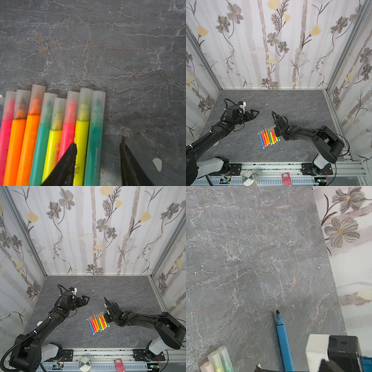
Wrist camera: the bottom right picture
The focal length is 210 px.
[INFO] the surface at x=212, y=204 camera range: 34 cm.
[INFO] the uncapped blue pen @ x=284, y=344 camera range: 42 cm.
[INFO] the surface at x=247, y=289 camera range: 38 cm.
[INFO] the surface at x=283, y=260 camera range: 50 cm.
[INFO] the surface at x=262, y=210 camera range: 47 cm.
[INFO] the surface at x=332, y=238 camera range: 84 cm.
